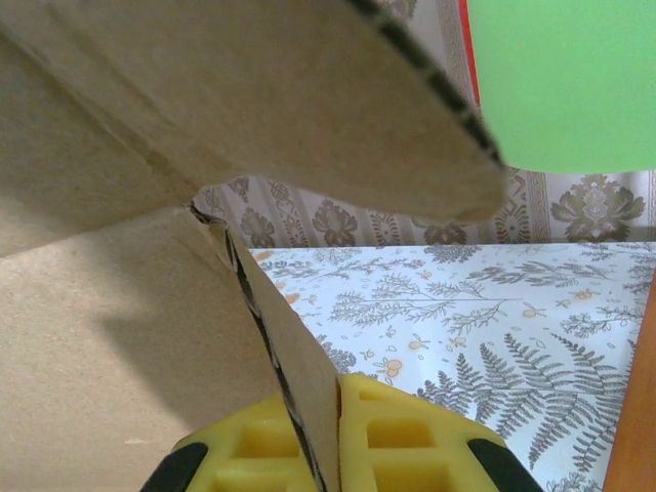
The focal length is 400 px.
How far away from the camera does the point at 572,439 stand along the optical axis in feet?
0.691

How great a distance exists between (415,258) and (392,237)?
0.209ft

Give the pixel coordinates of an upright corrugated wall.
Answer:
[297,359]

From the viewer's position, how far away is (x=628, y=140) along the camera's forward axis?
0.288ft

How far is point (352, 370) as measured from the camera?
308mm

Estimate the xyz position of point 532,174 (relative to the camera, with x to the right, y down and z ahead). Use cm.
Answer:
(18.4, -6.5, 36.3)

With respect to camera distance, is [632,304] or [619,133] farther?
[632,304]

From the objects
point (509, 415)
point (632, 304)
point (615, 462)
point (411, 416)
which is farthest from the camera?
point (632, 304)

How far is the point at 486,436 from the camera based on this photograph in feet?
0.212

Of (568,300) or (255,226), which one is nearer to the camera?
(568,300)

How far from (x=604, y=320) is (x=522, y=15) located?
0.830 feet

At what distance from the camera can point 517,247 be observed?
0.380 m

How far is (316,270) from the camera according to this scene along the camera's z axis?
1.547 feet

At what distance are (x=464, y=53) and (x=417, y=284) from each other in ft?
0.682

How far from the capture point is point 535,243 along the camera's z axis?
375 mm

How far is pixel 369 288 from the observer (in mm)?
401

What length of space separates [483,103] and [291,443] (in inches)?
3.95

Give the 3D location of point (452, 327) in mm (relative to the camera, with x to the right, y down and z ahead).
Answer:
(96, 64, 314)
